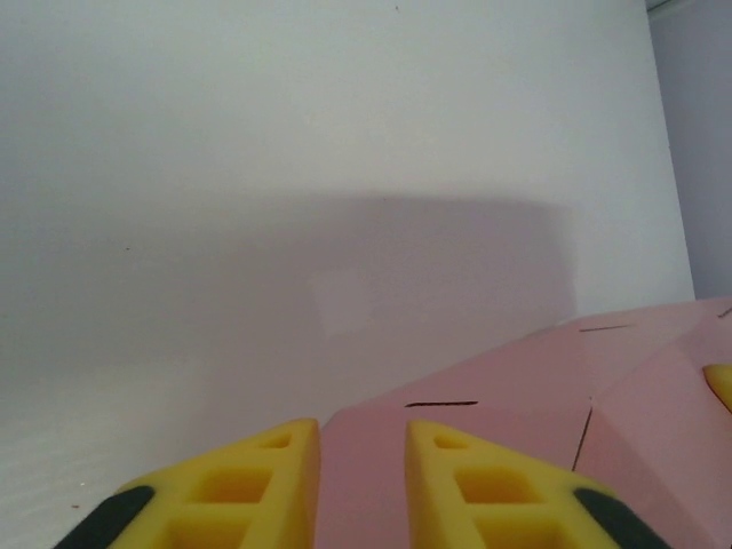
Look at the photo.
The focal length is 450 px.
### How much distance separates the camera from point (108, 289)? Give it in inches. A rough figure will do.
Its depth is about 5 in.

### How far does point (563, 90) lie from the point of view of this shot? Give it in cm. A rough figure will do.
Depth: 38 cm.

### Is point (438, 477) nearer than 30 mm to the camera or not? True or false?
False.

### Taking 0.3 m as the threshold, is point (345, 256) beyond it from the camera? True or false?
False.

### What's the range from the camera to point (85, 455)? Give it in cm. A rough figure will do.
Point (85, 455) sits about 12 cm away.

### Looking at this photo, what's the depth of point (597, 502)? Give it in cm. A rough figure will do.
Looks like 6 cm.

